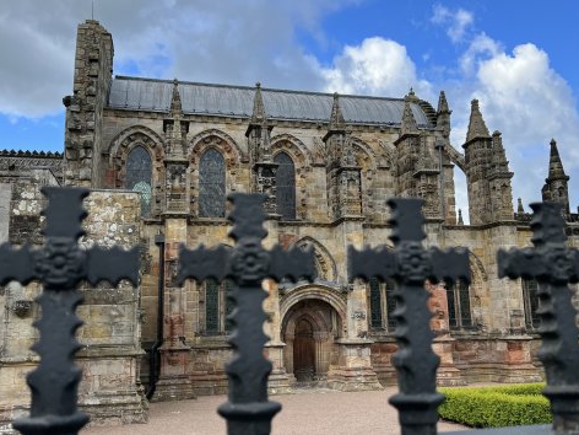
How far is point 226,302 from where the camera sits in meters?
22.1

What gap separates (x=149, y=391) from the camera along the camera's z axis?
19.1 m

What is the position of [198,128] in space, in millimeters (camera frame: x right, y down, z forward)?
(-4291, -4180, 27892)

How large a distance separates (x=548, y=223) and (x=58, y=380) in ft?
8.08

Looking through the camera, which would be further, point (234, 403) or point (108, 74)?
point (108, 74)

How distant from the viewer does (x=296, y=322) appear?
22.3m

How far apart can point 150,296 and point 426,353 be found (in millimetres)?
18807

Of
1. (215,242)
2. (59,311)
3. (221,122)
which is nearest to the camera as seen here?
(59,311)

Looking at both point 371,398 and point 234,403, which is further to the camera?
point 371,398

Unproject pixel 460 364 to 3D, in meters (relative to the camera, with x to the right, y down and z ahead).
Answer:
(6.84, 5.86, 23.52)

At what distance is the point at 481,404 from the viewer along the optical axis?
12.9 meters

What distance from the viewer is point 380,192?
96.7 ft

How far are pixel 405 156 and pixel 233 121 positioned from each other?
27.3 feet

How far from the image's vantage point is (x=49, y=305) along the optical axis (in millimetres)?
2557

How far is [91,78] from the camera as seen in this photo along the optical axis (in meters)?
21.0

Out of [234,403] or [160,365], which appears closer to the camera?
[234,403]

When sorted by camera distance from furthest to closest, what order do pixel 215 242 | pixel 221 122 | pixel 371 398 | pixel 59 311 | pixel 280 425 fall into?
pixel 221 122 → pixel 215 242 → pixel 371 398 → pixel 280 425 → pixel 59 311

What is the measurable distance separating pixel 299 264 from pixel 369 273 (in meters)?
0.34

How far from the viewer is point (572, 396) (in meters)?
2.91

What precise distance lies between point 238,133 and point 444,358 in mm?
13927

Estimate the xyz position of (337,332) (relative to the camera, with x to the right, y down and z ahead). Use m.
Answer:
(1.81, 4.28, 22.06)

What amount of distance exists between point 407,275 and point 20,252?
174 cm

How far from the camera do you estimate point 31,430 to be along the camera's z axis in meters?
2.39
